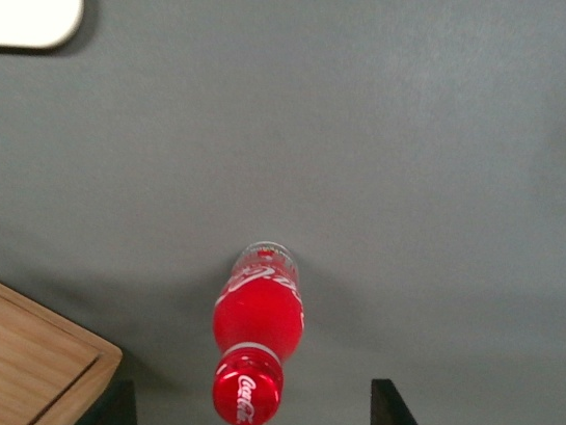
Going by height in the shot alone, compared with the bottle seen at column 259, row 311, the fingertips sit lower.
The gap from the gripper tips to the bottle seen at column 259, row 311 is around 2.1 in.
